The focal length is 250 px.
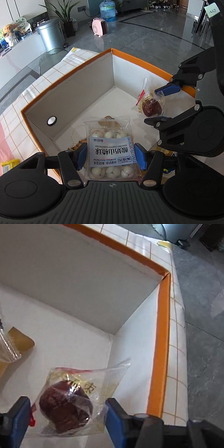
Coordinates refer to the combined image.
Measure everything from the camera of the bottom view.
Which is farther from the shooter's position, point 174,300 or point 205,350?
point 205,350

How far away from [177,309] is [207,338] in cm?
81.8

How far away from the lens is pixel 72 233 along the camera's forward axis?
208mm

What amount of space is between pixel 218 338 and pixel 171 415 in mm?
1011

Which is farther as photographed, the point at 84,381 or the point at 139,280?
the point at 139,280

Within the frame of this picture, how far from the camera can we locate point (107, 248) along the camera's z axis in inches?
8.52

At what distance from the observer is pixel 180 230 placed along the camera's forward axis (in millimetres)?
1433

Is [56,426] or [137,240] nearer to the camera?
[56,426]

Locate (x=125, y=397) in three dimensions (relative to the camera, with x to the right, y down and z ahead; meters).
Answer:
(0.011, 0.048, 0.193)

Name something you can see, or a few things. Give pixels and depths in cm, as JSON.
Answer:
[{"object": "dark red sweet", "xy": [67, 406], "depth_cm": 13.7}]

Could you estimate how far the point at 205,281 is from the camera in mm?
1425

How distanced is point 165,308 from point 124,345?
68mm

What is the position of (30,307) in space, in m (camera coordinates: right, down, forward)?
(-0.090, -0.033, 0.274)

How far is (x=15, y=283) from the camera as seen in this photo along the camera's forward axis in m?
0.265

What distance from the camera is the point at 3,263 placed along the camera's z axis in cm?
24.5

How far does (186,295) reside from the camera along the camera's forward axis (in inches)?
48.84

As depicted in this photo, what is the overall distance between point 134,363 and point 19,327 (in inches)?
5.06

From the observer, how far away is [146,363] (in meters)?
0.185
